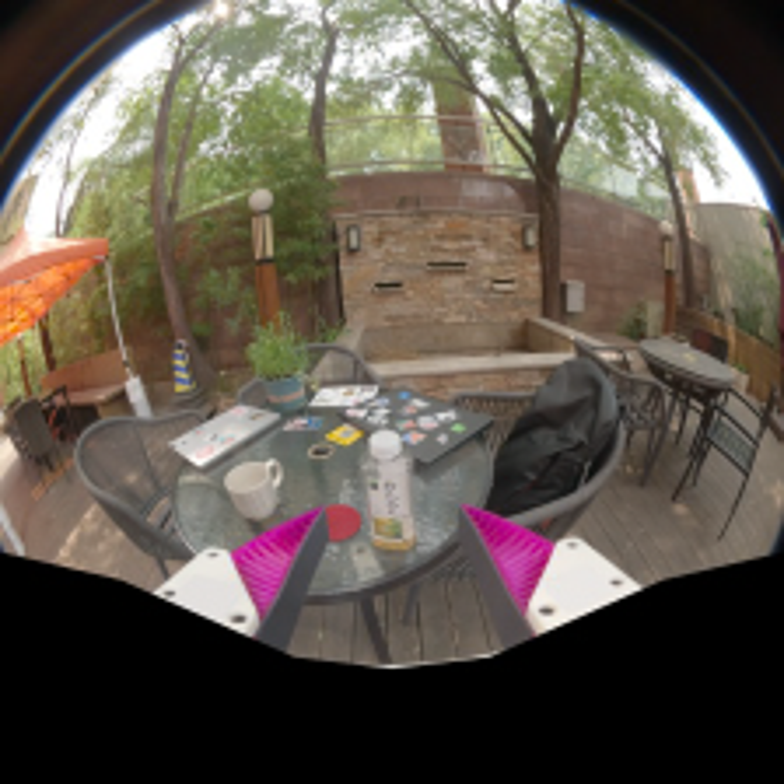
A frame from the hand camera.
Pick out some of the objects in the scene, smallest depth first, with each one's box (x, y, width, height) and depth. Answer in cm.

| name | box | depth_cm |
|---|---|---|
| clear plastic bottle | [364, 430, 52, 120] | 38.7 |
| red round coaster | [326, 504, 34, 38] | 49.8 |
| white mug | [224, 458, 60, 64] | 52.3 |
| gray wicker chair | [402, 392, 224, 231] | 58.2 |
| black backpack | [486, 357, 134, 157] | 61.8 |
| round outdoor table | [175, 410, 319, 252] | 64.2 |
| black laptop with stickers | [343, 388, 151, 74] | 73.2 |
| silver laptop | [172, 406, 108, 60] | 81.5 |
| potted green plant | [245, 312, 63, 101] | 86.6 |
| black metal chair | [574, 340, 94, 146] | 108.0 |

